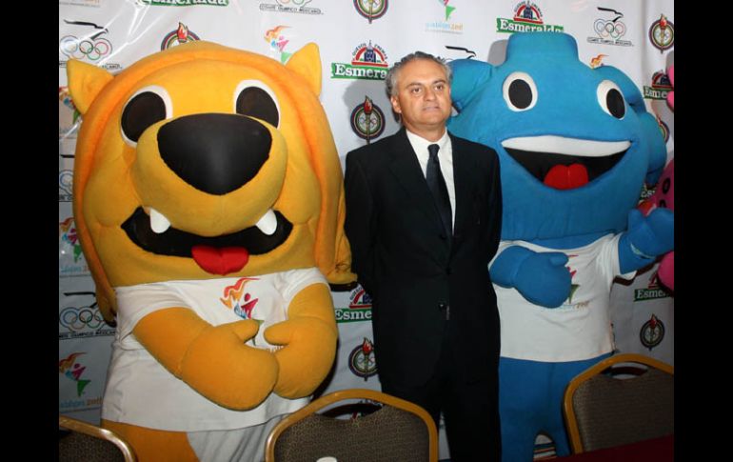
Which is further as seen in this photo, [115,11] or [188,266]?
[115,11]

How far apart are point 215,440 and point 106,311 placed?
0.77m

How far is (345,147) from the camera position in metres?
2.72

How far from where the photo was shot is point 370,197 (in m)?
1.91

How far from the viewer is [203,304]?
1682mm

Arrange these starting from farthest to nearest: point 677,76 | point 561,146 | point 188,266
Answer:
1. point 561,146
2. point 188,266
3. point 677,76

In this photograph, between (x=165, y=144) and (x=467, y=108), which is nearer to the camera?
(x=165, y=144)

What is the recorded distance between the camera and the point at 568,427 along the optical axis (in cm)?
163

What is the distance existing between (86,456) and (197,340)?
1.26 feet

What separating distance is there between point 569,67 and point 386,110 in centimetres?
92

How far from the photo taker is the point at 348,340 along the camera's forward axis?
9.14 ft

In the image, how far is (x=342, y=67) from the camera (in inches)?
106

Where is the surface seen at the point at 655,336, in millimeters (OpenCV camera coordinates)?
(1771, 648, 3258)

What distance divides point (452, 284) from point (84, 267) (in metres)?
1.73

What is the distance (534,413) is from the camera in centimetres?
221

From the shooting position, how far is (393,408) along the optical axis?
1538 mm

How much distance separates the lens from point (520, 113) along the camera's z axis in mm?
2170

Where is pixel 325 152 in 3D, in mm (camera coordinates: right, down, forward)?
(-145, -273, 1860)

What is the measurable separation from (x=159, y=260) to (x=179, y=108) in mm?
475

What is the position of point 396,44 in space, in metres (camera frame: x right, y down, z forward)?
(0.16, -0.97, 2.76)

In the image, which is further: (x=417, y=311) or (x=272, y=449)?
(x=417, y=311)

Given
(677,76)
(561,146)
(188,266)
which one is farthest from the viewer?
(561,146)

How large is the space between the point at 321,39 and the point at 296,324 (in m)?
1.61
